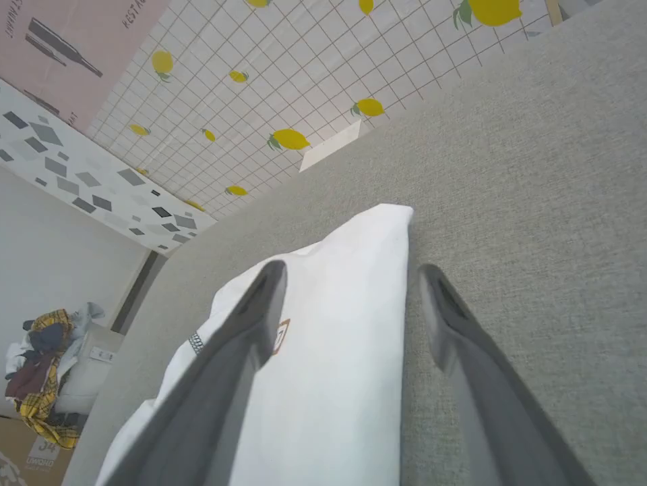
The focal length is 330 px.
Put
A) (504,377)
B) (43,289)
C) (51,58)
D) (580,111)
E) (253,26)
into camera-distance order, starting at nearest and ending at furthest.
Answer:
(504,377) < (580,111) < (253,26) < (51,58) < (43,289)

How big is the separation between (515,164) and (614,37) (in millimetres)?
110

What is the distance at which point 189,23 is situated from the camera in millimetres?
766

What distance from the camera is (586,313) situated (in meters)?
0.12

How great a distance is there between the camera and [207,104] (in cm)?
94.7

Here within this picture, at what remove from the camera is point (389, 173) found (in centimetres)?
26.1

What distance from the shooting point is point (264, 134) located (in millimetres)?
1001

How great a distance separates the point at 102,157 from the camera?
120.6 centimetres

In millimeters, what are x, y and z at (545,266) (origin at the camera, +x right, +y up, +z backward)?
(96, -10, -136)

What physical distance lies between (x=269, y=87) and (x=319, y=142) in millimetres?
205

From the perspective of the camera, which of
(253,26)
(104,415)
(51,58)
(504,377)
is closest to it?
(504,377)

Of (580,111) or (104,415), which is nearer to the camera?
(580,111)

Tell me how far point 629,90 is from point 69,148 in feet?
4.97

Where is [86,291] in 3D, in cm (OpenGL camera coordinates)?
(-134.2, -27.4, -190.0)

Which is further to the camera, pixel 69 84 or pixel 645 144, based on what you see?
pixel 69 84

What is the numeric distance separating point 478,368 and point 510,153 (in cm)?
16.0

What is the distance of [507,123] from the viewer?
0.20 m

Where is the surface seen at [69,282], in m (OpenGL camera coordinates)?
(-1.401, -0.218, -1.850)

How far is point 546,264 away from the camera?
136 mm

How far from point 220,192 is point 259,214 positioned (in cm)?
92.1

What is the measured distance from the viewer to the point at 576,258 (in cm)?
12.9

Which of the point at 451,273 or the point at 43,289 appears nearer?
the point at 451,273

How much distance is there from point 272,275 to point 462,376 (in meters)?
0.06
